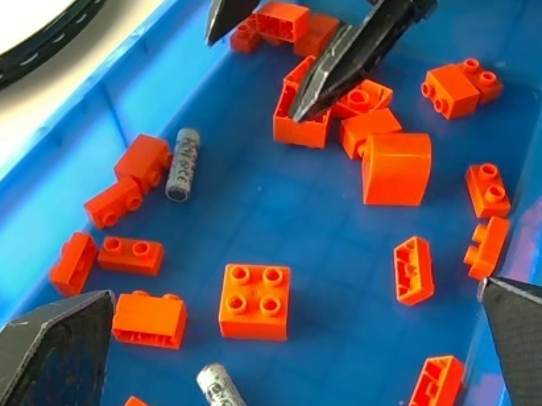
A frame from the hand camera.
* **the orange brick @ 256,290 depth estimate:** 0.23 m
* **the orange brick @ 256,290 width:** 0.03 m
